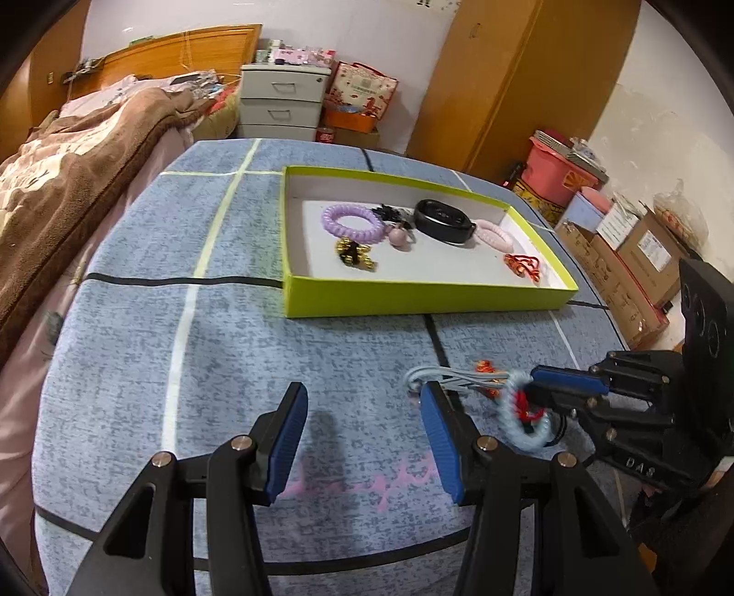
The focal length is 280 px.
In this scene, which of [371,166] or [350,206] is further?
[371,166]

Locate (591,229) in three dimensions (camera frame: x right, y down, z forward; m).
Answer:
(0.846, -0.321, 0.751)

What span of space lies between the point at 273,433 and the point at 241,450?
1.3cm

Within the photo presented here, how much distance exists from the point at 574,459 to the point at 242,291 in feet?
0.602

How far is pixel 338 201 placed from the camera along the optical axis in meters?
0.260

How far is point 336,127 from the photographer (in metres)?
1.292

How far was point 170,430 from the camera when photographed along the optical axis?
0.341ft

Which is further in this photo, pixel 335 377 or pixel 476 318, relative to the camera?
pixel 476 318

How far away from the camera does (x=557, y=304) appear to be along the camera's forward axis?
0.771ft

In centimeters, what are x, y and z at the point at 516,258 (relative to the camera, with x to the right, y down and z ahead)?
(16.6, -6.2, 26.9)

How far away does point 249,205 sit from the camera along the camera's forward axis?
0.734ft

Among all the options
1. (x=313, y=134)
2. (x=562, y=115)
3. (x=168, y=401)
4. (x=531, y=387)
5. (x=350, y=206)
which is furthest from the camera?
(x=313, y=134)

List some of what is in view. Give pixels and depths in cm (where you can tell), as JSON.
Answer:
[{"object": "black band", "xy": [443, 220]}, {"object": "red knot", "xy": [523, 266], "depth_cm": 26.5}, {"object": "gold charm", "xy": [353, 255], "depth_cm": 19.7}, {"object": "green tray", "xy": [413, 298], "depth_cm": 17.1}, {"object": "brown blanket", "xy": [69, 184]}, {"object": "pink tie", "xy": [493, 234]}]

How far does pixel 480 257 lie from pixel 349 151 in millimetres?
242

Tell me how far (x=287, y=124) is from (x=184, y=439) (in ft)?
4.464

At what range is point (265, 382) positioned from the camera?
13.6 centimetres

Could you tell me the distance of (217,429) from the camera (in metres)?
0.113

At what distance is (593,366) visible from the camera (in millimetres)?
144
